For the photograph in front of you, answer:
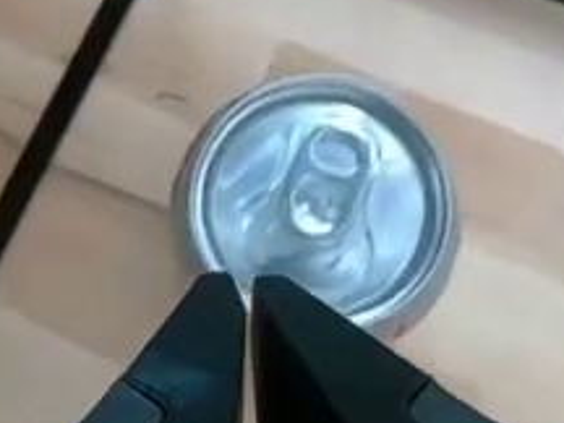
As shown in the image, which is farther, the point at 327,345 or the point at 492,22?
the point at 492,22

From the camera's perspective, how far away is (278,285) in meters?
0.10

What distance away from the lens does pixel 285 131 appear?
0.18m

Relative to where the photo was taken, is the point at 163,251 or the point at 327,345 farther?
the point at 163,251

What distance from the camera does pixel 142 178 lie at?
0.30m

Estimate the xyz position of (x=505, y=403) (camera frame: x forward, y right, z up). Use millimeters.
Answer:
(292, 72, -63)

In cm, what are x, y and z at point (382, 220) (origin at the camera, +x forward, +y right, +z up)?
(17.8, 2.0, -0.2)

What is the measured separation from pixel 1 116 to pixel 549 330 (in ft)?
0.68

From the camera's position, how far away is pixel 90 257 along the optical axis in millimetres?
296

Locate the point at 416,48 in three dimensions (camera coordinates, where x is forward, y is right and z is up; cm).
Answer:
(31.3, 4.8, 6.0)

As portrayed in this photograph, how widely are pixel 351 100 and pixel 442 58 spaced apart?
5.50 inches

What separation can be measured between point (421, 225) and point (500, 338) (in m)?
0.13

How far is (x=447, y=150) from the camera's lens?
307 millimetres

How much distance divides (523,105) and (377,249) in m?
0.16

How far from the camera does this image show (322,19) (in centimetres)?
31.4

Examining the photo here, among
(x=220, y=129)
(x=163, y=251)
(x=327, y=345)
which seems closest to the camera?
(x=327, y=345)

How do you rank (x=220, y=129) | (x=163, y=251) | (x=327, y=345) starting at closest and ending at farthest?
1. (x=327, y=345)
2. (x=220, y=129)
3. (x=163, y=251)

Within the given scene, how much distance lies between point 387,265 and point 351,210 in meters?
0.01

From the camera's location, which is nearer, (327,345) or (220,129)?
(327,345)

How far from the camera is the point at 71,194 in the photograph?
0.982 feet

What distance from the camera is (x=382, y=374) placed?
7.8cm

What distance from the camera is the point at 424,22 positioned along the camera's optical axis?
0.32 meters
